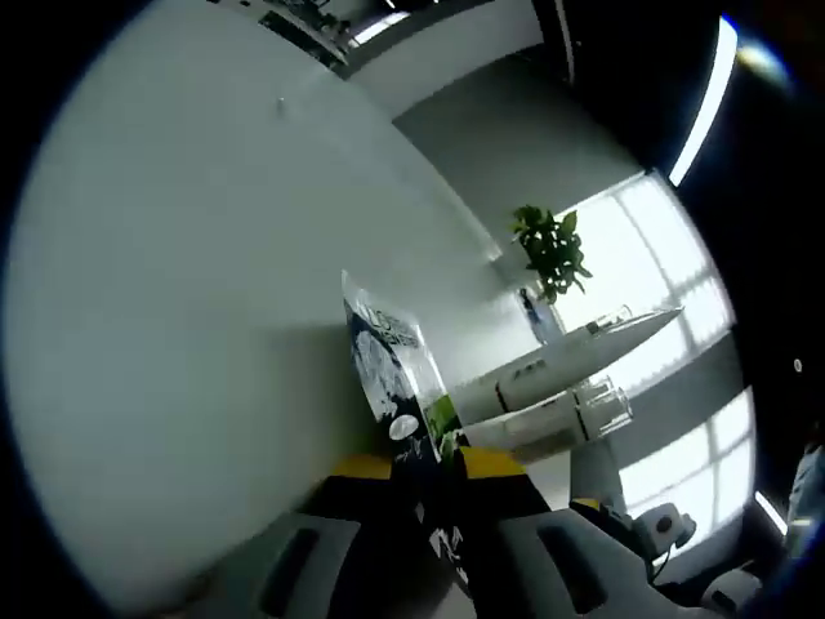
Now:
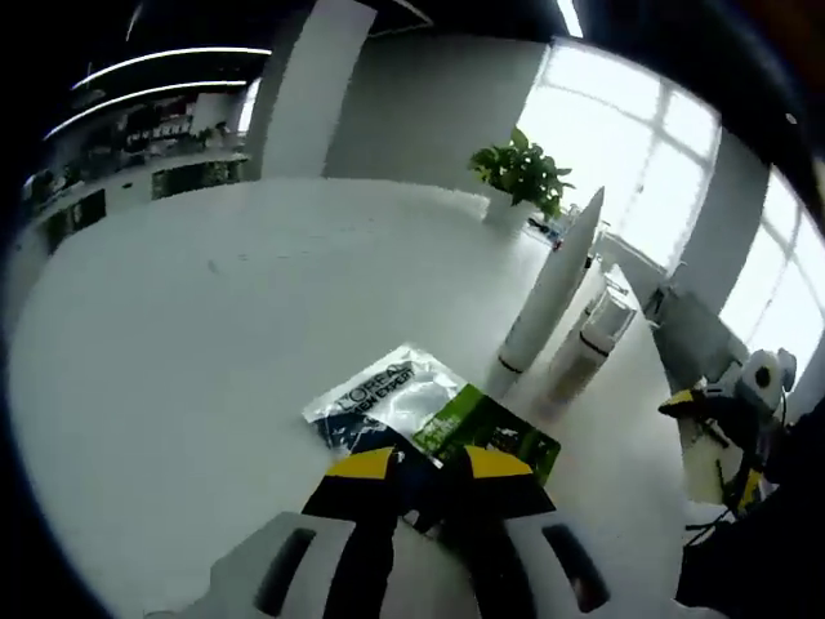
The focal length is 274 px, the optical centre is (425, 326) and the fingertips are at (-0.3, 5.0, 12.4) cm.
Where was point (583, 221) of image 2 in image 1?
[641, 329]
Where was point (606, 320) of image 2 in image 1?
[605, 411]
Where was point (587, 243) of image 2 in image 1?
[631, 347]
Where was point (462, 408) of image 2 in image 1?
[445, 412]
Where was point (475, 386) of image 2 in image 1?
[451, 400]
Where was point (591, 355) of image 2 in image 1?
[577, 432]
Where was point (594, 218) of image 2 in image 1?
[649, 334]
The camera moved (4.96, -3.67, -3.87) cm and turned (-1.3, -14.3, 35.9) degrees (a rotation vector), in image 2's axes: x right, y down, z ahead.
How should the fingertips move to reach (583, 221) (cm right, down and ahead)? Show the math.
Same point in image 1: (641, 329)
Lens distortion: too large to triangulate
Depth ≈ 13.5 cm
Right of the camera ≈ 9.4 cm
Down from the camera ≈ -6.3 cm
Offset = (right, down, depth) - fingertips = (9.4, -6.3, 13.5) - (-0.3, 5.0, 12.4) = (9.7, -11.3, 1.1) cm
Between the fingers? no
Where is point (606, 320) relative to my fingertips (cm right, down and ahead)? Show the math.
Same point in image 1: (605, 411)
Lens distortion: too large to triangulate
Depth ≈ 16.1 cm
Right of the camera ≈ 12.6 cm
Down from the camera ≈ -0.4 cm
Offset = (right, down, depth) - fingertips = (12.6, -0.4, 16.1) - (-0.3, 5.0, 12.4) = (12.9, -5.4, 3.7) cm
Between the fingers? no
